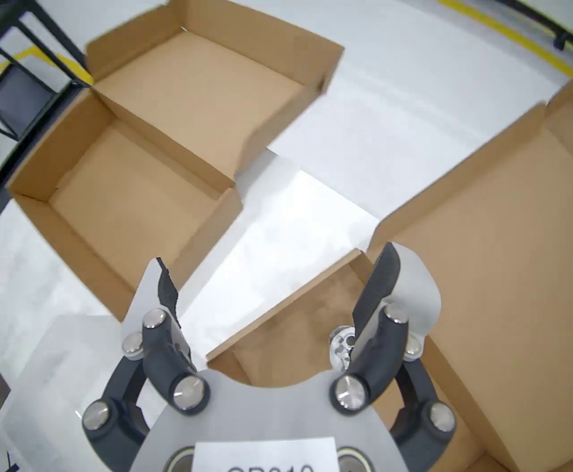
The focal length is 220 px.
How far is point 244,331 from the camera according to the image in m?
0.233

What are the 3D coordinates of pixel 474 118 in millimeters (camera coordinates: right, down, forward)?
(480, -287, 475)

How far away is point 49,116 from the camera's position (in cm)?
67.0

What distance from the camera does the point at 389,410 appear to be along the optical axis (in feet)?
0.833

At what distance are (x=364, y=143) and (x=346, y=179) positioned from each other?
0.108 meters

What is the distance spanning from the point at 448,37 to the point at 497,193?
706mm

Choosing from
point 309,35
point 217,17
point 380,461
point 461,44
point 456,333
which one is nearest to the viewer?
point 380,461

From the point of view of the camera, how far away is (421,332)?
8.0 cm

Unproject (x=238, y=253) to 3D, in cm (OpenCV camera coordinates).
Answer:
(-5.9, 2.8, 31.6)

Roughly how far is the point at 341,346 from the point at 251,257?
163mm

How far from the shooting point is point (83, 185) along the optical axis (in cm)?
36.7

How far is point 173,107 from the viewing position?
324 millimetres

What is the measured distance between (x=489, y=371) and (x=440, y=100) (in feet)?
1.929

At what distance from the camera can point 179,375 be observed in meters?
0.063

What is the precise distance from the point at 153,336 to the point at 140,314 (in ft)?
0.053

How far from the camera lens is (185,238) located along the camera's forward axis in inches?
13.13

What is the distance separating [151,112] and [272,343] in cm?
37.9

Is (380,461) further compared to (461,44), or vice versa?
(461,44)

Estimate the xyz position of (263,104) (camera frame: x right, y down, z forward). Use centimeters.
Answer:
(-2.2, -20.5, 32.8)

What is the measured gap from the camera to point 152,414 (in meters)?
0.287

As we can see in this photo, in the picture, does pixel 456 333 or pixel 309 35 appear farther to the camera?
pixel 309 35

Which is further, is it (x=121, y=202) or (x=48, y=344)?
(x=121, y=202)

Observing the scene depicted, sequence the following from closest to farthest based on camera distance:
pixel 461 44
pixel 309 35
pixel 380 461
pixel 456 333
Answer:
pixel 380 461 < pixel 456 333 < pixel 309 35 < pixel 461 44
